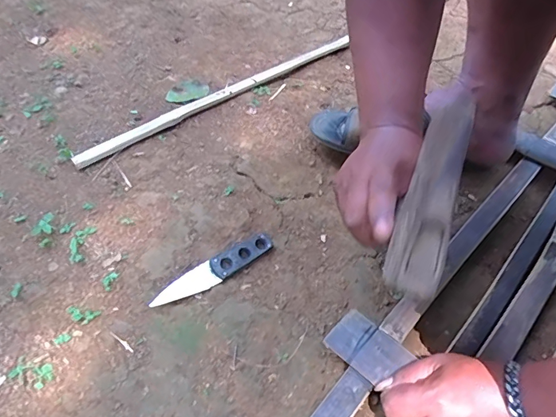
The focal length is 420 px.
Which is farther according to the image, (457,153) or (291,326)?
(291,326)

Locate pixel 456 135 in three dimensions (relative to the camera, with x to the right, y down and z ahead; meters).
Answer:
(0.105, -0.043, 0.250)

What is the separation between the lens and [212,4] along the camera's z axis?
3.282ft

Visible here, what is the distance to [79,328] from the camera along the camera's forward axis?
0.446 m

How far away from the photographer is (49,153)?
0.623m

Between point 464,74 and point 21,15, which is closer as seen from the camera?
point 464,74

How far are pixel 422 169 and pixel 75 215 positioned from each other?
0.450 m

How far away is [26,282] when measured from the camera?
0.486 metres

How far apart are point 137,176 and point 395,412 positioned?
43.2cm

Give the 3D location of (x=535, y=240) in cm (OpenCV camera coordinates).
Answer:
(31.4, 3.9, 52.4)

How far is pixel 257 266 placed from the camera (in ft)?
1.654

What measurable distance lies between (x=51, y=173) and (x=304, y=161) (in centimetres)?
36.4

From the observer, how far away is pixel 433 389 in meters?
0.342

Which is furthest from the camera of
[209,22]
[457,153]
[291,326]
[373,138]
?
[209,22]

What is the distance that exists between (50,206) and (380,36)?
0.461 metres

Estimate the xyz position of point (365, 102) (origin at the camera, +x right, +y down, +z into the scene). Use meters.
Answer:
(0.088, -0.106, 0.427)

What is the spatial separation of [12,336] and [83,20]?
0.762 metres

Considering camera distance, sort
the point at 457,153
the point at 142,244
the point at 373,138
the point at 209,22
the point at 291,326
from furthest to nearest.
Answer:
the point at 209,22 → the point at 142,244 → the point at 291,326 → the point at 373,138 → the point at 457,153

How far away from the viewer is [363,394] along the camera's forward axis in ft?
1.316

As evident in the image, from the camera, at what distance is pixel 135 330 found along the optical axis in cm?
44.1

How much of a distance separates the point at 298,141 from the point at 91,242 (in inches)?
12.94

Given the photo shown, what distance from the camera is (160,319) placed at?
1.475ft

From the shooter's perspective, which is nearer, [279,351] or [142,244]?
[279,351]
